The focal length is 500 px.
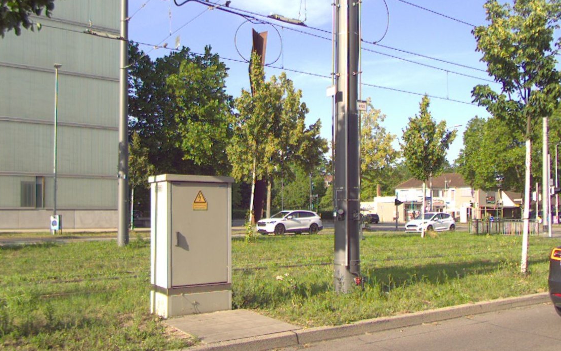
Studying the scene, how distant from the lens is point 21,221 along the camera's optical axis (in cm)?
3290

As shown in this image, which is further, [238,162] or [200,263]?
[238,162]

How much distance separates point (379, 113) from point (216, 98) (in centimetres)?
1444

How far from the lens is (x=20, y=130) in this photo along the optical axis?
109 feet

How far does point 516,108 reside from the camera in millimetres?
11047

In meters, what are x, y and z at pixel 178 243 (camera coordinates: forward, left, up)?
(5.91, 1.24, -0.78)

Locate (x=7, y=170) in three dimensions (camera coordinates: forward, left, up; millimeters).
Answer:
(32626, 18687, 327)

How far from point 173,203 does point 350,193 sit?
2913 mm

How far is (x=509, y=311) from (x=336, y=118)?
3558mm

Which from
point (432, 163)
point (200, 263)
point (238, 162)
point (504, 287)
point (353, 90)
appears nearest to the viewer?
point (200, 263)

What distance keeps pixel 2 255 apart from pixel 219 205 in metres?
9.27

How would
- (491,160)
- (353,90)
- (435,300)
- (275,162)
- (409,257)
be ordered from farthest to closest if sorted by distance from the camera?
(491,160) → (275,162) → (409,257) → (353,90) → (435,300)

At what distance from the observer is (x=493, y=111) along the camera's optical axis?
1064 centimetres

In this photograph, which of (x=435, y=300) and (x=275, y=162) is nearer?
(x=435, y=300)

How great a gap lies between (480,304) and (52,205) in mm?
28175

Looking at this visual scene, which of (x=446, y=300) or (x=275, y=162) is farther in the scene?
(x=275, y=162)

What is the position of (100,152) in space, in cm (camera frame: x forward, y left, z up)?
(3661, 1364, 166)

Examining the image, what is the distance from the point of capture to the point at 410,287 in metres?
7.92

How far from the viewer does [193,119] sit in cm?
4295

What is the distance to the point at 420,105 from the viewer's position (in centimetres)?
2468

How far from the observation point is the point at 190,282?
5997 millimetres

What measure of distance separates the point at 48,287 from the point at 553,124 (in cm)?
7263

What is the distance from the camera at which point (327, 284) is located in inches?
305
